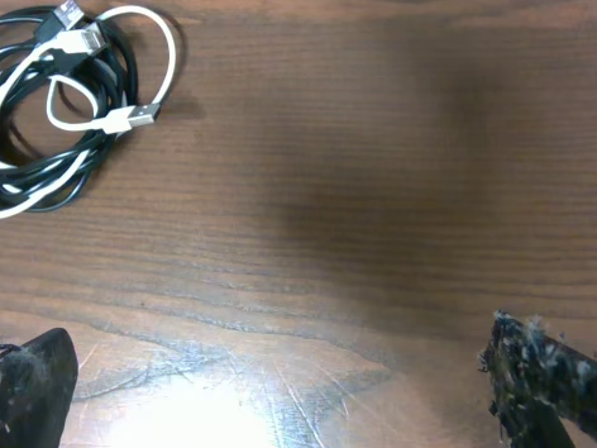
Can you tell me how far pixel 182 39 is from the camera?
0.731 feet

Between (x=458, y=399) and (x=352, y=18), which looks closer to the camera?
(x=458, y=399)

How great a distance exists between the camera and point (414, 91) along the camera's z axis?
0.704ft

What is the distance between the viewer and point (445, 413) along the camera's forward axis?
19.0 cm

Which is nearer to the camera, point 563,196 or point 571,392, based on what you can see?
point 571,392

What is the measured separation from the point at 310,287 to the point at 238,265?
3.7 cm

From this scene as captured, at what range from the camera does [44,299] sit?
0.664ft

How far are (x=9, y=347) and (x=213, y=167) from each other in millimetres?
139

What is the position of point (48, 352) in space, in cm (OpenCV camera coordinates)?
(-5.2, 2.7, 8.2)

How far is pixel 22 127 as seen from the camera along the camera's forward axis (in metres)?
0.22

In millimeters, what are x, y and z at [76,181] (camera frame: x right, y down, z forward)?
(-117, -22, 208)

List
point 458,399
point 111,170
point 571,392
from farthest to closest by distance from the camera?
1. point 111,170
2. point 458,399
3. point 571,392

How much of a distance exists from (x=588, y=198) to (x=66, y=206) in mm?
262

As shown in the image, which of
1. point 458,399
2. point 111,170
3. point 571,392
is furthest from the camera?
point 111,170

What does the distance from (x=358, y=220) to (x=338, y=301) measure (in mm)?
41

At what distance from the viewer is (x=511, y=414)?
90mm

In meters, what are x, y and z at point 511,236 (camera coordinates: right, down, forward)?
(0.101, 0.006, 0.202)

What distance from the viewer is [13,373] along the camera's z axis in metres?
0.07

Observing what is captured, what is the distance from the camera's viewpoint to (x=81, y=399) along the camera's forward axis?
19.4cm

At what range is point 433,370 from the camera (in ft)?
0.63

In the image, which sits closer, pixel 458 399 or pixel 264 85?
pixel 458 399

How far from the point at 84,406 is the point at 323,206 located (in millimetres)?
153

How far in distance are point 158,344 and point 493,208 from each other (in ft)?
0.58
